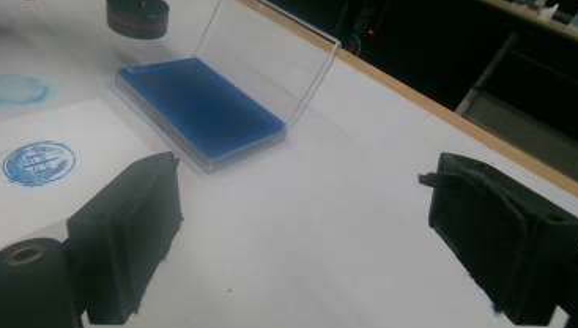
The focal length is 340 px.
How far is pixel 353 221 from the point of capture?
0.255 m

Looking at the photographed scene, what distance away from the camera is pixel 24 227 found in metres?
0.180

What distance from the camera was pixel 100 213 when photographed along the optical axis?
6.1 centimetres

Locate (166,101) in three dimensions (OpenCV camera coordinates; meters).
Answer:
(-0.101, -0.051, 0.279)

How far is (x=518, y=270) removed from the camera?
6.9 cm

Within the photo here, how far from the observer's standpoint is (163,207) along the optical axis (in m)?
0.081

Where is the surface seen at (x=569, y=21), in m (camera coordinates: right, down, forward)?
(0.889, -0.453, 1.107)

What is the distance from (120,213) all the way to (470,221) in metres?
0.077

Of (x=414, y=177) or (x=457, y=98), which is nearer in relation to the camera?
(x=414, y=177)

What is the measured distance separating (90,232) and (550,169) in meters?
0.539

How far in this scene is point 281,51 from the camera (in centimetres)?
30.6

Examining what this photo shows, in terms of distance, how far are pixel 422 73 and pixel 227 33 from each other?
5.236 feet

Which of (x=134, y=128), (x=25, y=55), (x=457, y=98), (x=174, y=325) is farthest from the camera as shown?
(x=457, y=98)

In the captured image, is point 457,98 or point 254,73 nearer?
point 254,73

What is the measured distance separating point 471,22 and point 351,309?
1.668m

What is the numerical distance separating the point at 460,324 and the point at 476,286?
0.127 feet

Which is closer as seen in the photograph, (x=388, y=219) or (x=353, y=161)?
(x=388, y=219)

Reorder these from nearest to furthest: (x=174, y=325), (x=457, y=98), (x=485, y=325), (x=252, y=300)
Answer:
(x=174, y=325) → (x=252, y=300) → (x=485, y=325) → (x=457, y=98)

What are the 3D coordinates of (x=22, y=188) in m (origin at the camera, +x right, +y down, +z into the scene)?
(-0.158, 0.015, 0.197)

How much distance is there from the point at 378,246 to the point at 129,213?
20.7cm

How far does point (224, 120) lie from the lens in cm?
28.2

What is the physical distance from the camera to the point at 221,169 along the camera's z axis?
25.7 centimetres

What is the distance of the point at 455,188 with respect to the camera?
8.6cm
